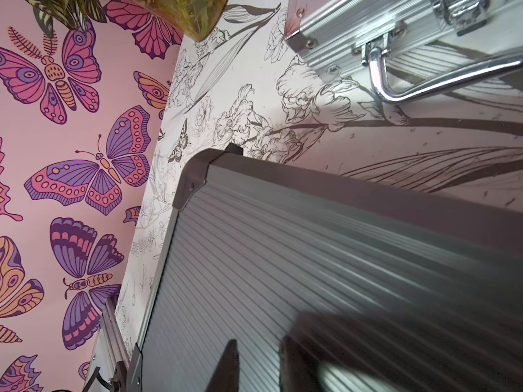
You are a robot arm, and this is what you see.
depth reading for the small silver aluminium case at <344, 35>:
7 inches
the grey case at <441, 303> left-right offset:
right: 2 inches
left or right the small silver aluminium case at <344, 35>:
right
